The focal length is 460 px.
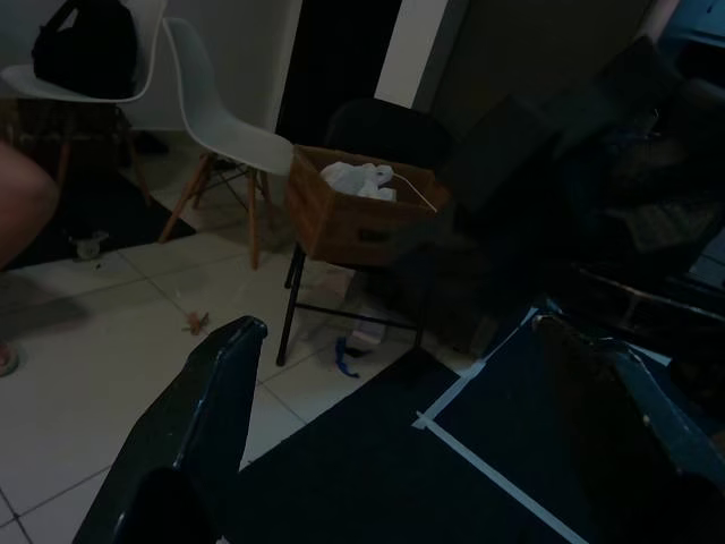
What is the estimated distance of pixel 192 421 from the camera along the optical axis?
7.2cm

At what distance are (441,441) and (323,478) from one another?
344 millimetres

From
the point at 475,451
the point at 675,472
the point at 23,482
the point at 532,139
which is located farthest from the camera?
the point at 475,451

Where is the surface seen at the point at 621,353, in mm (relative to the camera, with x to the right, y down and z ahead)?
(45, 16, 82)

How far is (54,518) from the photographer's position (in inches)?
31.63

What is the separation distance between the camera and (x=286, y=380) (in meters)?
1.216

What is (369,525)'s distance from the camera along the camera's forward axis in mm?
923

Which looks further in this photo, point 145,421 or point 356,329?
point 356,329

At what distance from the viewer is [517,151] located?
120mm

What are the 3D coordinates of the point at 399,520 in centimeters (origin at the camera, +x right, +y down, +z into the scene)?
(6.3, 53.1, 95.2)

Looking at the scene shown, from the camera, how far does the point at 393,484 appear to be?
1.027 metres

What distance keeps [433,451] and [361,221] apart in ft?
1.969

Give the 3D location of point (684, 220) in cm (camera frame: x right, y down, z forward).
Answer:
(8.8, -1.2, 12.9)

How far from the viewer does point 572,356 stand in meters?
0.092

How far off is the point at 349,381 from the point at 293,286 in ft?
1.006

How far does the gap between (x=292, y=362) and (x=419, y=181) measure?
24.89 inches

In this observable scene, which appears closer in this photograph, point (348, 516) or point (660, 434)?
point (660, 434)

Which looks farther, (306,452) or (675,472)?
(306,452)

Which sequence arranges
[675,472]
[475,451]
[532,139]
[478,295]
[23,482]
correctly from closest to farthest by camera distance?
1. [675,472]
2. [532,139]
3. [478,295]
4. [23,482]
5. [475,451]

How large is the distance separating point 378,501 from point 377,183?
70.2 centimetres

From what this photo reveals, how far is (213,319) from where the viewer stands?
4.409 ft

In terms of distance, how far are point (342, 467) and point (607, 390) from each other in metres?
1.044

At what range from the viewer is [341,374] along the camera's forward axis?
4.272 feet
